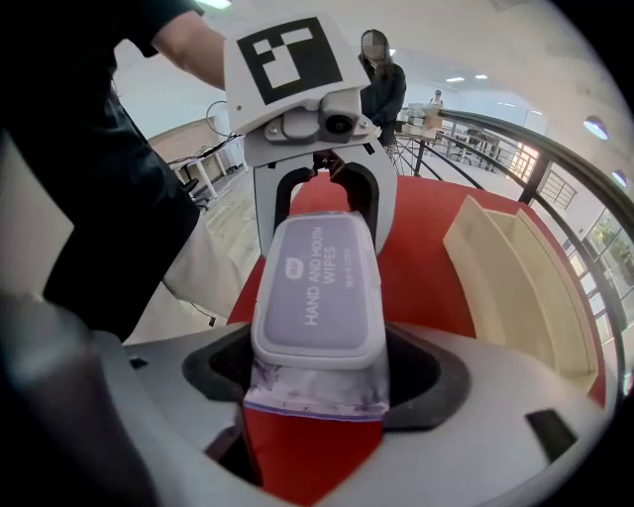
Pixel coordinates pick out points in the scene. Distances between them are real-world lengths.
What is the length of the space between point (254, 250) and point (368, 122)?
147.0 cm

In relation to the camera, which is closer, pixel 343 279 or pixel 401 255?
pixel 343 279

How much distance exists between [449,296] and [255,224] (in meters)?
1.814

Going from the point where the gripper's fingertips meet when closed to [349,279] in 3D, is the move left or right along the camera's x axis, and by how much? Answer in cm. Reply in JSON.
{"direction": "right", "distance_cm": 2.6}

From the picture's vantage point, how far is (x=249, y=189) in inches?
95.06

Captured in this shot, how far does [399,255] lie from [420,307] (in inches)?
3.06

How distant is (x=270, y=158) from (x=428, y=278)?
0.740 ft

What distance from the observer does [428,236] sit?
0.213 meters

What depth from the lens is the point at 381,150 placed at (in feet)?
0.364

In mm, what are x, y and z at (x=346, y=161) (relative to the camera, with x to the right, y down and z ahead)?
(24, -72, 113)

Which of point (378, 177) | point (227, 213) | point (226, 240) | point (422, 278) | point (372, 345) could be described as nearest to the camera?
point (372, 345)

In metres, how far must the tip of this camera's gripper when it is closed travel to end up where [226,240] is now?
1.808

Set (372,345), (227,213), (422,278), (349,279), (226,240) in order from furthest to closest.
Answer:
(227,213)
(226,240)
(422,278)
(349,279)
(372,345)

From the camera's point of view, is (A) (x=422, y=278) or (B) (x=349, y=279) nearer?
(B) (x=349, y=279)

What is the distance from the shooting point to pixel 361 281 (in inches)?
3.46

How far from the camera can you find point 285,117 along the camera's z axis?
8.6cm

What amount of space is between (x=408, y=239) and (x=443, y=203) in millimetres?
161

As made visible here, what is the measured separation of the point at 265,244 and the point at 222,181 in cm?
395.2

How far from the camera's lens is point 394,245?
0.699 feet

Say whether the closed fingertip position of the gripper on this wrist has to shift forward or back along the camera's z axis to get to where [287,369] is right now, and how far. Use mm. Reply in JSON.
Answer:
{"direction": "back", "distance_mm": 40}

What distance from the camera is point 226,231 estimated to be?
168.6 centimetres

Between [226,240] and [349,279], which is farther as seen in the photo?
[226,240]

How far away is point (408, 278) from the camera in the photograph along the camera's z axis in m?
0.176

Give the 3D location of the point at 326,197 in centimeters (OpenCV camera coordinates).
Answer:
(1.9, -11.2, 31.7)

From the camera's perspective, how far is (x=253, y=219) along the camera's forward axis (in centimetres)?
174.9

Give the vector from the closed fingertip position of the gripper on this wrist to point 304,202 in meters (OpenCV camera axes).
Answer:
(-0.022, -0.153, 0.208)

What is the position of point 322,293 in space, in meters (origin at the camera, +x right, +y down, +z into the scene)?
(0.003, 0.028, 0.091)
